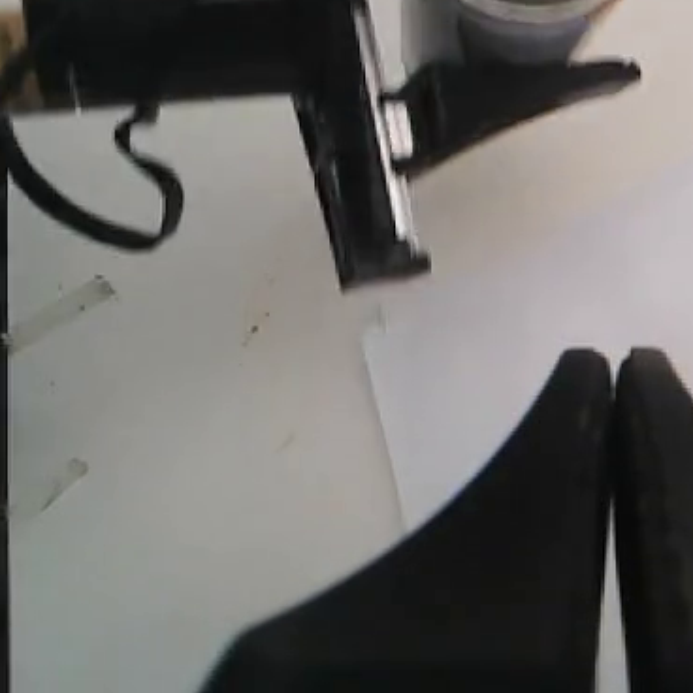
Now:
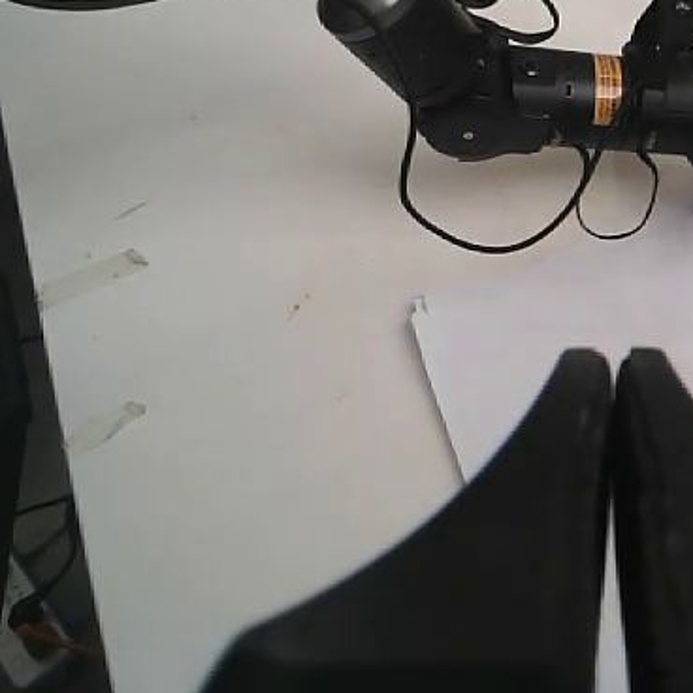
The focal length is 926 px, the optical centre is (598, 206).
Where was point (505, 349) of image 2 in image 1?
[476, 366]
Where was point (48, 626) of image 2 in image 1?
hidden
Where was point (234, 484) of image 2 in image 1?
[159, 560]
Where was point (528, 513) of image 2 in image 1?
on the gripper
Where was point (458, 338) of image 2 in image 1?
[422, 355]
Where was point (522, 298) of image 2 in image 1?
[503, 295]
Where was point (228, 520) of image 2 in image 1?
[148, 607]
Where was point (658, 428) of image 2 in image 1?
on the gripper
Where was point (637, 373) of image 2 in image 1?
on the gripper
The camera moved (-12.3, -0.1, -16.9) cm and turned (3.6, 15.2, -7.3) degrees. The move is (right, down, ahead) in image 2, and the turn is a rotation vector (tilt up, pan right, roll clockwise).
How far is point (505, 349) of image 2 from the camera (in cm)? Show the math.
In image 1: (476, 366)
Lens distortion: small
Corrected for the turn = (476, 366) rotated by (-3.6, -15.2, 7.3) degrees = (182, 407)
Shift in x = 182 - 505 = -323 px
Pixels from centre = 182 - 598 = -416 px
Depth = (focal length * move right - pixels from centre * move ahead) / shift = (926 * (-12.3) - (-416) * (-16.9)) / (-323) = (-11389.8 - 7030.4) / (-323) = -18420.2 / (-323) = 57.0 cm
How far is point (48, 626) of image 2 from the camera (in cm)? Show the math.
In image 1: hidden, so can't triangulate
Depth by eye ~ 114.1 cm
